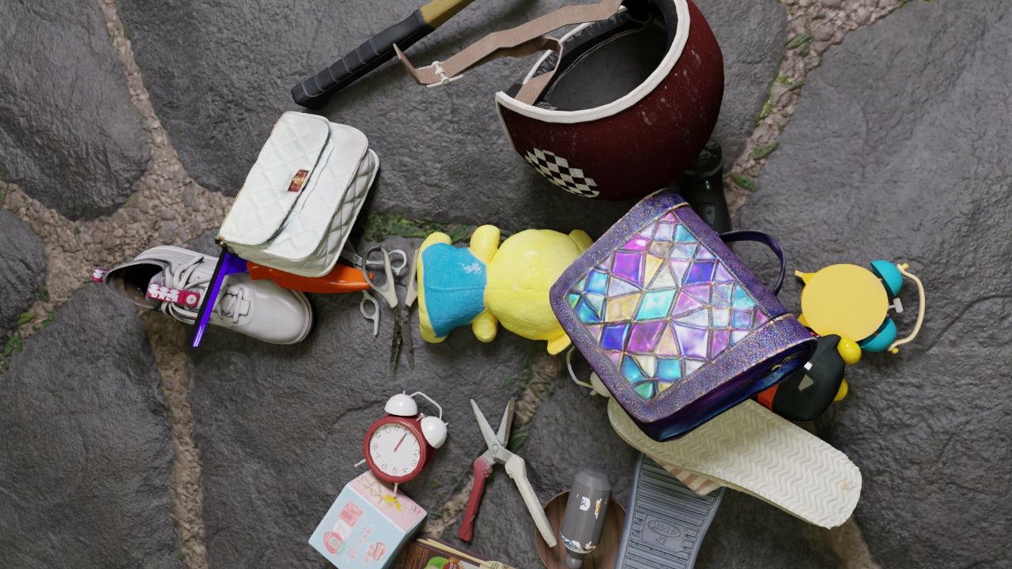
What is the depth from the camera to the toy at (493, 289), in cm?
84.7
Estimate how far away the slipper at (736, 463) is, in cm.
76.8
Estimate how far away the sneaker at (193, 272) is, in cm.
90.7
